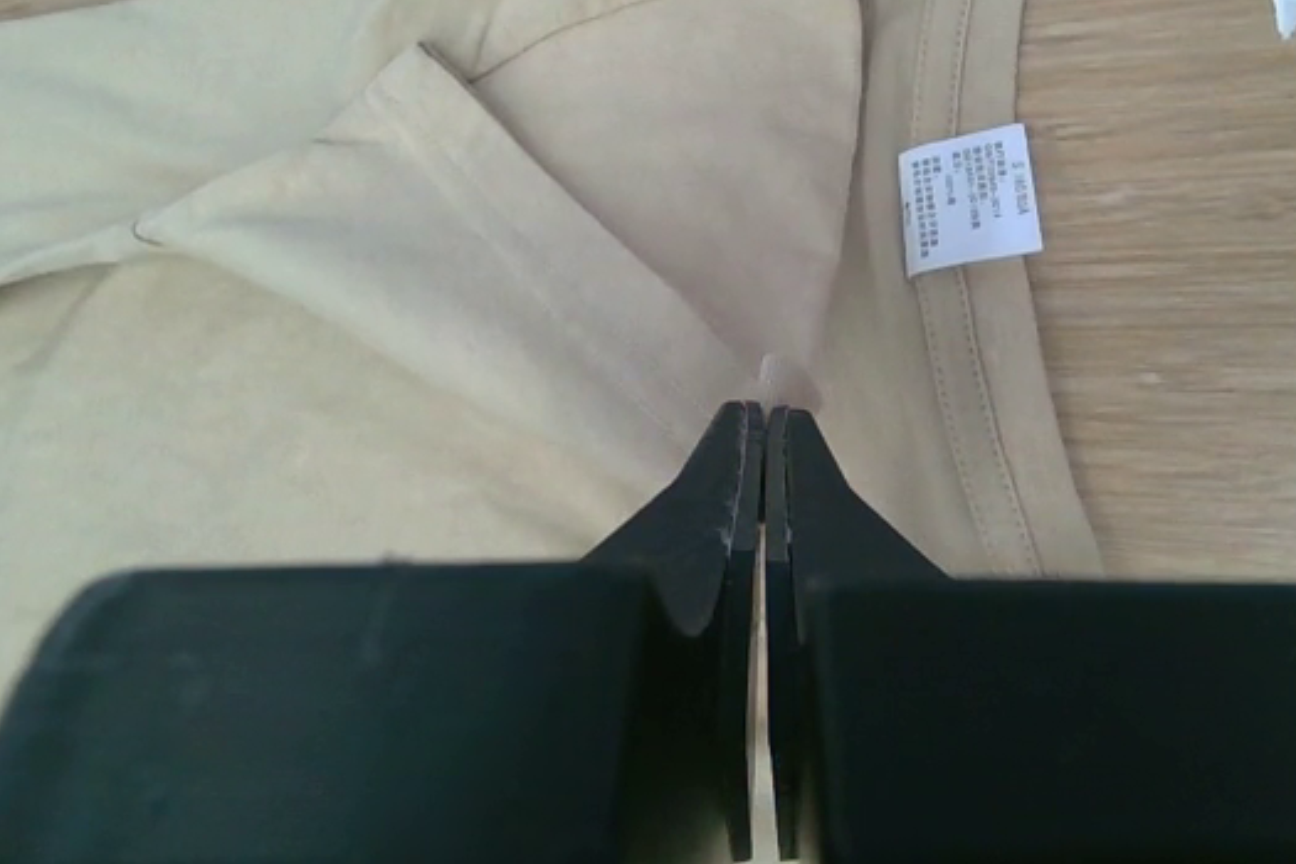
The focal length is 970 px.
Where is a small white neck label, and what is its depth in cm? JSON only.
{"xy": [968, 198], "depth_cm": 22.4}
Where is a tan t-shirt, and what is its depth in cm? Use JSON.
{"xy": [425, 220], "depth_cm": 26.3}
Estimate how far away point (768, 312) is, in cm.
23.8
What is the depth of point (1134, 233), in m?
0.213
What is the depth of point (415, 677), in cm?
3.3
